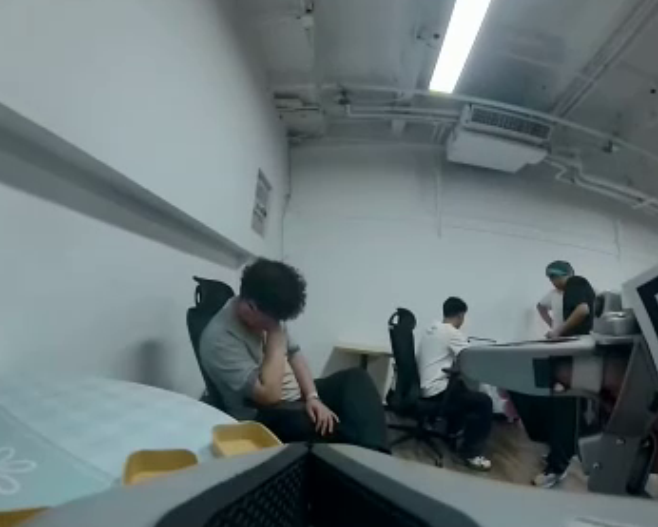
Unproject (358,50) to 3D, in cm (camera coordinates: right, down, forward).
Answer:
(28.6, -193.7, 235.6)

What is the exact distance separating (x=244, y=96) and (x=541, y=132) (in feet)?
9.591

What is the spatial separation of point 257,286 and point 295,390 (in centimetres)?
54.6

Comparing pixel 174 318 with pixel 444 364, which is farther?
pixel 444 364

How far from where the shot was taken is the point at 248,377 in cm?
96.1

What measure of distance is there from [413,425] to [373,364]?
0.788 m

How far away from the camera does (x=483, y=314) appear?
3099 millimetres

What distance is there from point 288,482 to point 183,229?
1877 millimetres

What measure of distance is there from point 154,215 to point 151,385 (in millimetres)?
959

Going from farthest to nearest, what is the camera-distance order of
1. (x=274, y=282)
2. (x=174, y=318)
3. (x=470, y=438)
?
(x=470, y=438)
(x=174, y=318)
(x=274, y=282)

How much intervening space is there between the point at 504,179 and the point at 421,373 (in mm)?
2782

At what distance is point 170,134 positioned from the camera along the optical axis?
4.126 ft

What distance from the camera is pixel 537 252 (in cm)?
319.3

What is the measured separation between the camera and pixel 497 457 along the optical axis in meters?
1.912

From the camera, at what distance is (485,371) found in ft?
0.646

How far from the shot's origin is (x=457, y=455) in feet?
6.291

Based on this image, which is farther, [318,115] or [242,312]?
[318,115]

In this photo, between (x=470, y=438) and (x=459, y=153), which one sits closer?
(x=470, y=438)

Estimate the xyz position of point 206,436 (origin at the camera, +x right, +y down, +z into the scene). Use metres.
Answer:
(-0.268, 0.375, 0.522)

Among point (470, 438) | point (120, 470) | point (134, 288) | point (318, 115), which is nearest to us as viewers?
point (120, 470)

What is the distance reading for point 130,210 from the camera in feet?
3.988

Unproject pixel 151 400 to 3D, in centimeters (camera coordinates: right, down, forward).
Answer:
(-49.1, 36.9, 64.7)

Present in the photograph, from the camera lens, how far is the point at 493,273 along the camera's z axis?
125.53 inches
